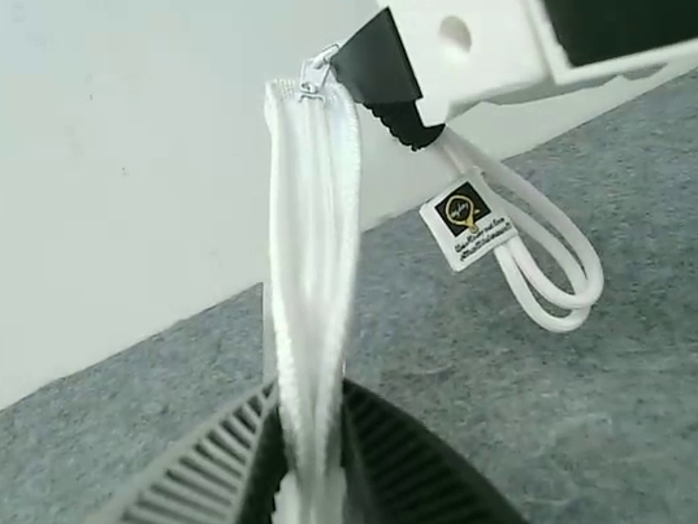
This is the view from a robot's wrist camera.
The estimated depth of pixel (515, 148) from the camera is 0.424 m.
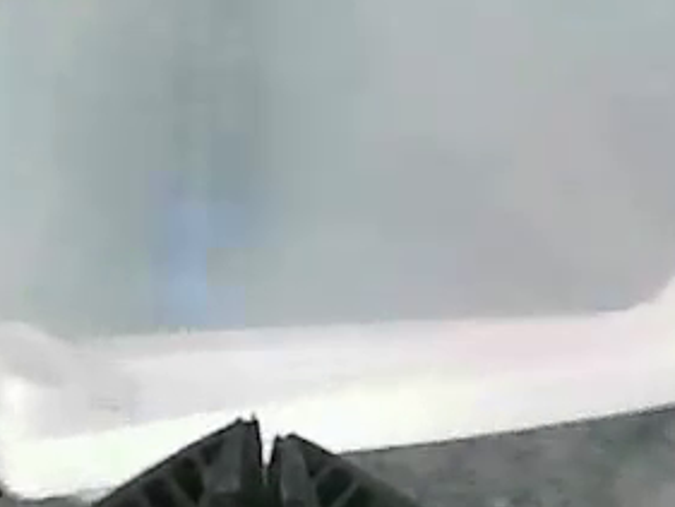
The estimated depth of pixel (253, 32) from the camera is 0.171 m.
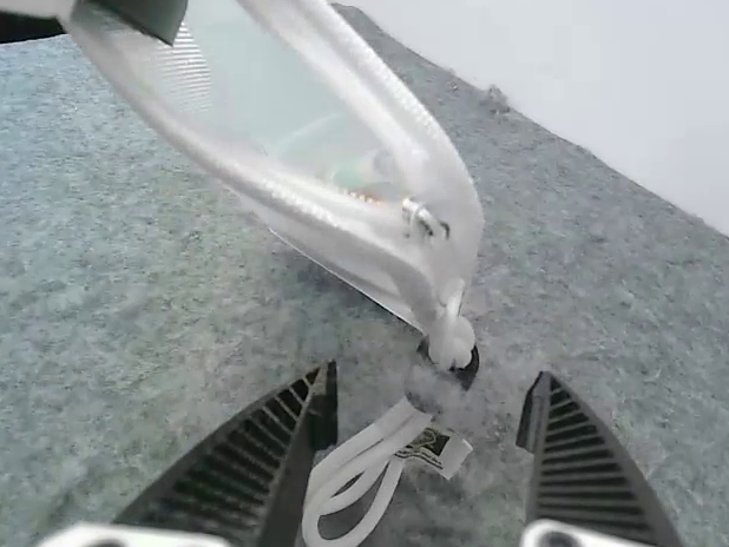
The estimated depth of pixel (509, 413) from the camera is 0.260 m.
